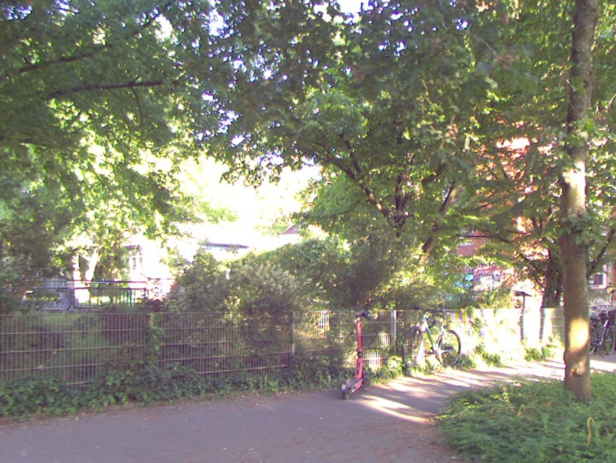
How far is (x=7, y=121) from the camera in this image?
1021cm

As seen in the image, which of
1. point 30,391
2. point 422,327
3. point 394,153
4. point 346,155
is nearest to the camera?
point 30,391

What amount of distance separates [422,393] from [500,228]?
1232 centimetres

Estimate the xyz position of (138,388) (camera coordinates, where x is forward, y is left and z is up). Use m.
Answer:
(8.06, 2.14, -1.91)

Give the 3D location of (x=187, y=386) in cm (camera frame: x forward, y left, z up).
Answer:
(861, 163, -200)

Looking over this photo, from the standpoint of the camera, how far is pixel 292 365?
9.96 meters

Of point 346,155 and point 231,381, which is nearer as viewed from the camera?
point 231,381

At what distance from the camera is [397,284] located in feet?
45.3

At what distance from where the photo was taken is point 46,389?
730 cm

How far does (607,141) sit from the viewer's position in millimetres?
8023

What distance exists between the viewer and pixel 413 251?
13.9 metres

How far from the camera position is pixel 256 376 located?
9439 mm

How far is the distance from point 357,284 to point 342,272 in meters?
0.61

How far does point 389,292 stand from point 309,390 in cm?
447

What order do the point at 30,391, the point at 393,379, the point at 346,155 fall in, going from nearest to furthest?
the point at 30,391
the point at 393,379
the point at 346,155

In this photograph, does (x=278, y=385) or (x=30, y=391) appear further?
(x=278, y=385)

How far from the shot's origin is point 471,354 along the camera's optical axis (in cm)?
1326

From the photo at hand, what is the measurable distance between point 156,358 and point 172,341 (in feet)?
2.41

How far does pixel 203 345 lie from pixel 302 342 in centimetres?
179

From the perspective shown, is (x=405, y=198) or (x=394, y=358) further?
(x=405, y=198)

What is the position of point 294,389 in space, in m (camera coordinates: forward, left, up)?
(9.51, 0.19, -2.23)

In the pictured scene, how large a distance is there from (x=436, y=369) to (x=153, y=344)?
5926 mm

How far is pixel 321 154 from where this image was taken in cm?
1724
